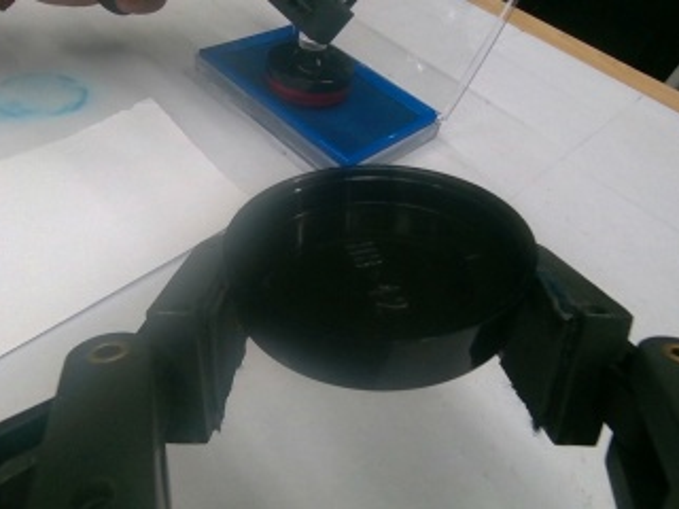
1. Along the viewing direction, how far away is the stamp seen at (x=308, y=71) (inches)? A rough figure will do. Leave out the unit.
10
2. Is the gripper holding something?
Yes, it is.
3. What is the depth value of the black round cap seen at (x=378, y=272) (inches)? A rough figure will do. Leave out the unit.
4
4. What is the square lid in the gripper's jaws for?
The lid-like object in the jaws is round, not square, and its use isn't clear from the photo.
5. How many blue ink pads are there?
Just one.
